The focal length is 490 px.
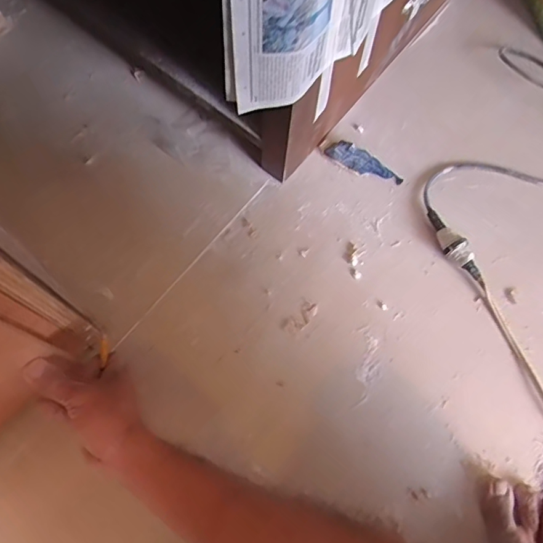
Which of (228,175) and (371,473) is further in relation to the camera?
(228,175)

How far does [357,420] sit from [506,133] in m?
0.57

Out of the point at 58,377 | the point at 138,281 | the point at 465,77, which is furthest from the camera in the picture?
the point at 465,77

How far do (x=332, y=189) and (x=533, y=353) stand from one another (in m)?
0.34

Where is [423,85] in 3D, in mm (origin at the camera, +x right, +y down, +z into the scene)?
(294, -361, 954)

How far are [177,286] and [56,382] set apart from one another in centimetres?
20.7

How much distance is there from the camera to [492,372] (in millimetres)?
610

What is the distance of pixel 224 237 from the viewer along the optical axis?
0.67m

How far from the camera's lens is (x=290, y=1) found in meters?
0.40

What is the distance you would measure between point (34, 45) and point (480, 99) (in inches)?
28.68

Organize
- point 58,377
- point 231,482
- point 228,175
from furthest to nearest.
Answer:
point 228,175
point 58,377
point 231,482

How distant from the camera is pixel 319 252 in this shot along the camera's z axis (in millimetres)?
661

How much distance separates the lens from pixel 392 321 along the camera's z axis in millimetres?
630

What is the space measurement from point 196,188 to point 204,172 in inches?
1.24

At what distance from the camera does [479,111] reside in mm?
867

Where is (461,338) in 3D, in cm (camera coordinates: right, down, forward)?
(24.0, 8.5, 62.3)

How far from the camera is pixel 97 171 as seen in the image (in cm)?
68.1

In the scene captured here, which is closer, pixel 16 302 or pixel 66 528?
pixel 16 302

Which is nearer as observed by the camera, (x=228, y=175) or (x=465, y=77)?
(x=228, y=175)

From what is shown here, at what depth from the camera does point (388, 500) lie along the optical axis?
0.57 m

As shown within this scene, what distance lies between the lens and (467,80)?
0.84 m

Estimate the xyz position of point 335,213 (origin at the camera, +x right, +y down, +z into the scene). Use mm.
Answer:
(89, -81, 684)

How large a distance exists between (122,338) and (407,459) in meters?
0.37
